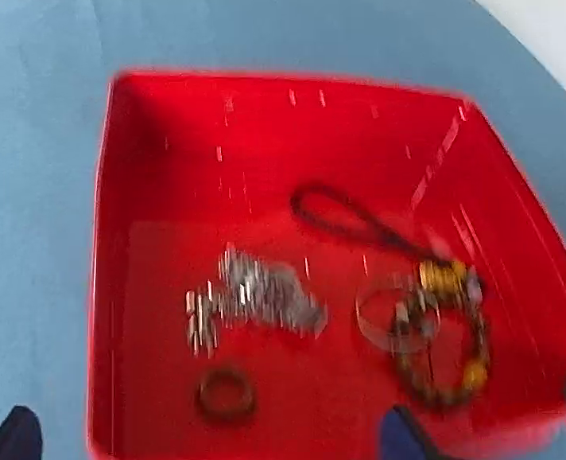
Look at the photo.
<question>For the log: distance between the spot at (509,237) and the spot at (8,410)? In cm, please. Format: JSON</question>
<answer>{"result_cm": 30.5}</answer>
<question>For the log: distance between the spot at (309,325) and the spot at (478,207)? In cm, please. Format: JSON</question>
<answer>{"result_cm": 16.2}</answer>
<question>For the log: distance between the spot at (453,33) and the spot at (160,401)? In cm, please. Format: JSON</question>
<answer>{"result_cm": 60.9}</answer>
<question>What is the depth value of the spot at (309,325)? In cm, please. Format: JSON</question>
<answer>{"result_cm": 24.5}</answer>
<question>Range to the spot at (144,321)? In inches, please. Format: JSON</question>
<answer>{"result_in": 9.4}</answer>
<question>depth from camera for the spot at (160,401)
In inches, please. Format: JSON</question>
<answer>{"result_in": 8.4}</answer>
